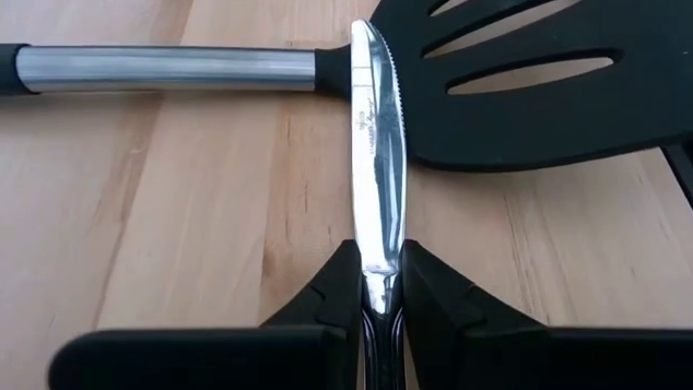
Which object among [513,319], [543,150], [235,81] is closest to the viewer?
[513,319]

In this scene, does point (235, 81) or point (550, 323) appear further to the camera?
point (235, 81)

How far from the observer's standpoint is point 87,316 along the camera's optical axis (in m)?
0.10

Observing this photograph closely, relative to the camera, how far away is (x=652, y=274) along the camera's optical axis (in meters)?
0.12

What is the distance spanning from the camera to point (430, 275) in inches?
3.16

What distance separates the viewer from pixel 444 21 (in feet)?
0.43

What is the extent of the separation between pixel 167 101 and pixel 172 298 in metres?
0.08

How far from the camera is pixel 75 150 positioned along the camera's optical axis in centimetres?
12.9

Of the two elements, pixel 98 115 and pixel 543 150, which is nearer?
pixel 543 150

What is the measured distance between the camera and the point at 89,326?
101 millimetres

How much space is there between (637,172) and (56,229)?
0.21 metres

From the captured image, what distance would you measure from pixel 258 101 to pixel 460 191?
86mm

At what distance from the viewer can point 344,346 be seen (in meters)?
0.05

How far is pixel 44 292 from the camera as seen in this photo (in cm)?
10.5

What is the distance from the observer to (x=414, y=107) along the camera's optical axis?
0.13m

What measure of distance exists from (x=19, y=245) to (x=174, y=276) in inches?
2.03

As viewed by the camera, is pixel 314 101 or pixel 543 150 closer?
pixel 543 150

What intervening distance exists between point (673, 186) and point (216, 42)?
194 millimetres

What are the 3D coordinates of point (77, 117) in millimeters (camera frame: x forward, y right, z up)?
(136, -104, 30)

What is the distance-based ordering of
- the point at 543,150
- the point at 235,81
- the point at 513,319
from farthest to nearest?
the point at 235,81 → the point at 543,150 → the point at 513,319

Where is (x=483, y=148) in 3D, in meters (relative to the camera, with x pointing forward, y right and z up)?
(0.110, 0.043, 0.015)

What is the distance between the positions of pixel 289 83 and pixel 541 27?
3.50 inches

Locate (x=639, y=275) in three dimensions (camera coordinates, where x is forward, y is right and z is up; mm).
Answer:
(115, 97, -27)
